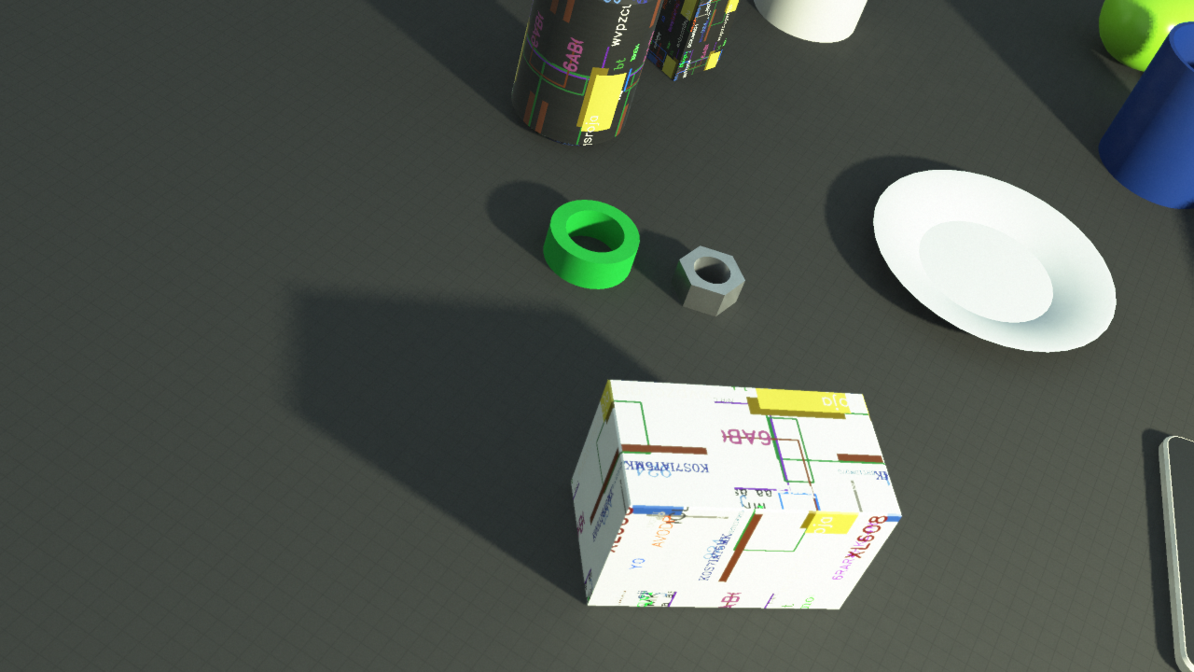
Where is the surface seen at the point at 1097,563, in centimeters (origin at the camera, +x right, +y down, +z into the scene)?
(24.7, 11.2, 67.3)

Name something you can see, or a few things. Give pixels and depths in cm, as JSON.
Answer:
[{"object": "nut", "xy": [712, 272], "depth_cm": 74.1}, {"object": "plate", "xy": [994, 260], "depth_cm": 81.0}]

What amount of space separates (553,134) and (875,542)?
32.4cm

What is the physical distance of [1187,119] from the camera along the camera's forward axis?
2.802ft

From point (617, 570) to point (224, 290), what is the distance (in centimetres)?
24.2

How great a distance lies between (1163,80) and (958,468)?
1.085 ft

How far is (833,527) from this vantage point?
1.853 feet

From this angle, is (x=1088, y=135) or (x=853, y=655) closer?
(x=853, y=655)

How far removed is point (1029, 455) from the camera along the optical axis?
0.712 m

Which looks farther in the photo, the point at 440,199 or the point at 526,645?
the point at 440,199

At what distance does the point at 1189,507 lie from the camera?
70.2cm

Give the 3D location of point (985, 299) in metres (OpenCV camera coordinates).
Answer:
(0.223, -0.021, 0.784)

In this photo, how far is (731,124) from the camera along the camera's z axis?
2.782ft

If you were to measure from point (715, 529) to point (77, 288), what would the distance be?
321 mm

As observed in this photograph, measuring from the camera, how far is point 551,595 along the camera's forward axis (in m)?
0.587

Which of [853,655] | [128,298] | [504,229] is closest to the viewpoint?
[853,655]

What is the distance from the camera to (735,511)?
546 millimetres

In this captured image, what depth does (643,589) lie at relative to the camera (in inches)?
22.96
